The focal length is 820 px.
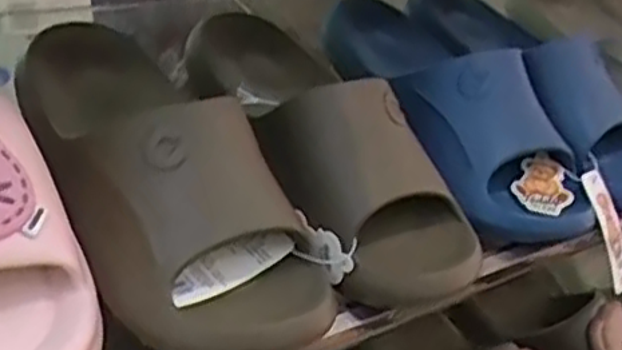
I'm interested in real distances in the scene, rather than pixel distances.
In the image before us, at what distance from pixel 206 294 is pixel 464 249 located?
5.84 inches

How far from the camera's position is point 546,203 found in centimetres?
53.7

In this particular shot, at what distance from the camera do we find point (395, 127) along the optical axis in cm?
48.4

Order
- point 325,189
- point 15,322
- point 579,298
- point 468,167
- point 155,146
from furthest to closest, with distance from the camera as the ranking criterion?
1. point 579,298
2. point 468,167
3. point 325,189
4. point 155,146
5. point 15,322

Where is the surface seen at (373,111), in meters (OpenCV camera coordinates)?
(0.036, -0.037, 0.474)

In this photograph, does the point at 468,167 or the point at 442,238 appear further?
the point at 468,167

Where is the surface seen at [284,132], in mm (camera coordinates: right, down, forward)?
(-15, -24, 476)

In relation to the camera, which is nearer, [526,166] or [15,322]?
[15,322]

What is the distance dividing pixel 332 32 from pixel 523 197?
200mm

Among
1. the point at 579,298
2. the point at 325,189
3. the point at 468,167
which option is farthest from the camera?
the point at 579,298

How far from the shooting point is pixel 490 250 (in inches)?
20.52

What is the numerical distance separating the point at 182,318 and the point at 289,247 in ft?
0.249

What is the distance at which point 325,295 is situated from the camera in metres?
0.416

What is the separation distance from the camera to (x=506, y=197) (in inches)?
20.80

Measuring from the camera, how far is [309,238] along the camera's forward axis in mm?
443

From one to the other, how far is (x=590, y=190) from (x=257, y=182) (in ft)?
0.796

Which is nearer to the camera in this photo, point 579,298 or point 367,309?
point 367,309

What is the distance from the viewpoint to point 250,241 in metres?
0.444

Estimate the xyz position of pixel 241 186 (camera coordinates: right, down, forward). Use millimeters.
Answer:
(-37, 6, 440)

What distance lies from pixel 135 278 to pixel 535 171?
0.292m

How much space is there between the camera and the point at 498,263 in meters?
0.525

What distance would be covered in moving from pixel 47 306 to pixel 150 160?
86mm

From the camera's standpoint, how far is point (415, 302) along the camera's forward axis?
0.448 meters
